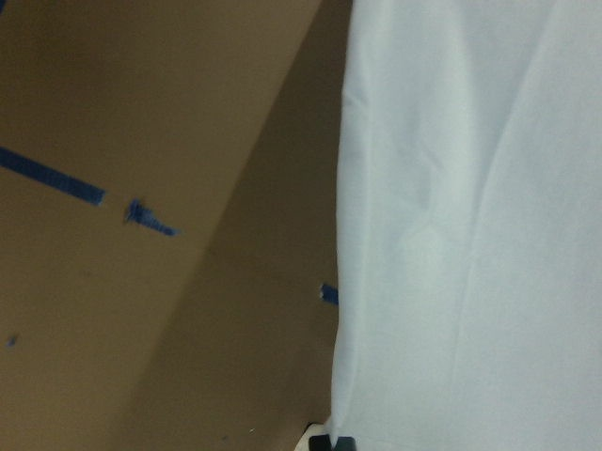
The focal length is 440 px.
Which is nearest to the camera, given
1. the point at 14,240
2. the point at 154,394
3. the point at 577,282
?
the point at 14,240

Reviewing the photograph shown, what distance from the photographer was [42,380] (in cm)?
27.0

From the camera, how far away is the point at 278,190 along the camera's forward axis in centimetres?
28.3

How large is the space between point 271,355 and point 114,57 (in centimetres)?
21.0

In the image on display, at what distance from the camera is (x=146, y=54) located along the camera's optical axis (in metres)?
0.26

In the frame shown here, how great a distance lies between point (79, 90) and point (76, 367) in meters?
0.17

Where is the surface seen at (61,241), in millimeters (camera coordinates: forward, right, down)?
(263, -144, 8)

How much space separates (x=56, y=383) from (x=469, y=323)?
27.4cm

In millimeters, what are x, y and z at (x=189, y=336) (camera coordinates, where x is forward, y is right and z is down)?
(282, -72, 70)

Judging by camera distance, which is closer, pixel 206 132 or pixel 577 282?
pixel 206 132

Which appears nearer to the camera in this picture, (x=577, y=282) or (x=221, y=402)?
(x=221, y=402)

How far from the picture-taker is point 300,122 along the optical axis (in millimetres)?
280

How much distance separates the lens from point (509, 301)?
31.0 cm

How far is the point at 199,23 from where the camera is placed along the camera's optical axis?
0.868 feet

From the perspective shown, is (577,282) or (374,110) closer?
(374,110)

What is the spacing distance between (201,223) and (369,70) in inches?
5.55

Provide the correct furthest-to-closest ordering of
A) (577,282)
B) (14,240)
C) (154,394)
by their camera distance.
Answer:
1. (577,282)
2. (154,394)
3. (14,240)

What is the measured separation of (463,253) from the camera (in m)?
0.30

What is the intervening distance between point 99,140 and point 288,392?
0.20m

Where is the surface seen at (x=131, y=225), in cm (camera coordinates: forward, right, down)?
(26.9, -10.5, -0.1)

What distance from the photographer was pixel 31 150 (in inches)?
10.08

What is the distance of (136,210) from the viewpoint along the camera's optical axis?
0.27 m

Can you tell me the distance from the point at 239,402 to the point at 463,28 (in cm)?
28.5
